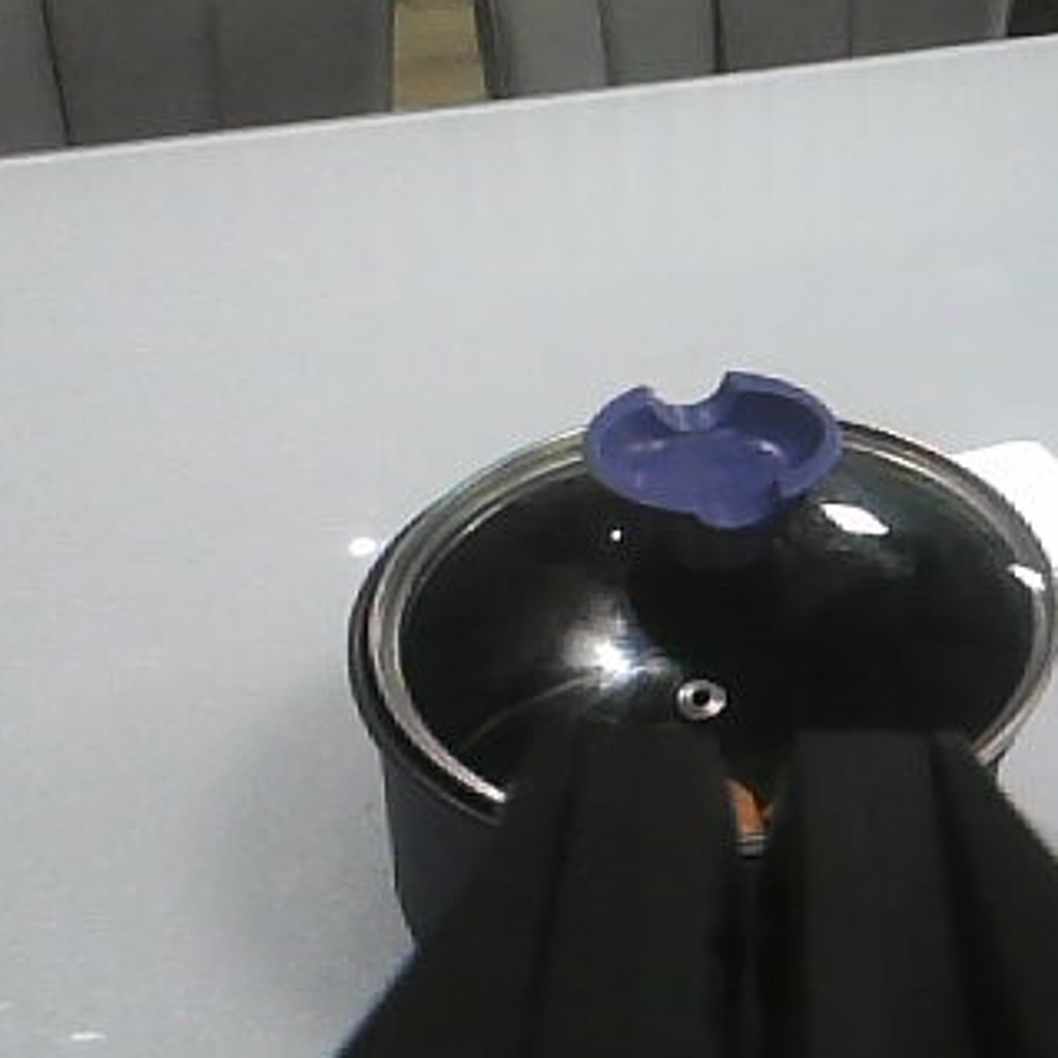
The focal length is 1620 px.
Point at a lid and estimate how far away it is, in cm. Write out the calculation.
Location: (920, 555)
Endpoints: (365, 630), (1052, 606)
Span in pixels = sqrt((1052 - 365)^2 + (630 - 606)^2) = 687 px
Physical span ≈ 16.6 cm
Depth = focal length * physical span / span in pixels = 1620 * 16.6 / 687 = 39.1 cm
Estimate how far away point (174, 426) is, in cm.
62.2
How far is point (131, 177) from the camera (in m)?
0.81
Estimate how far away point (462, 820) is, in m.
0.35
